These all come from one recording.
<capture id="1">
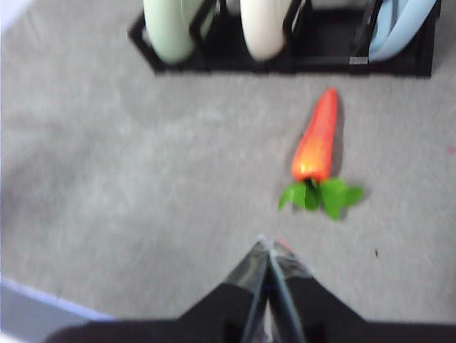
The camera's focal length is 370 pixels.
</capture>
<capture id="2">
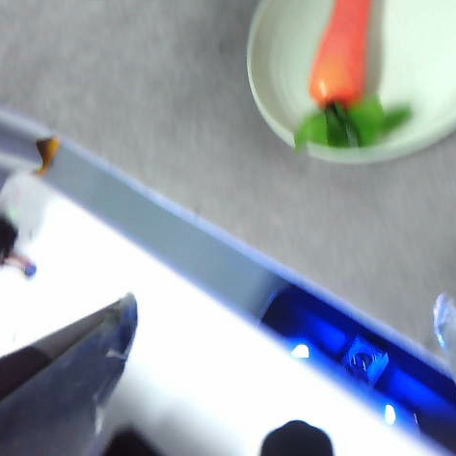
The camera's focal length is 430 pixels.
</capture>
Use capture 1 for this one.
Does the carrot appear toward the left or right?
Right
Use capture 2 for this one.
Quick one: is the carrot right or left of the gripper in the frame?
Right
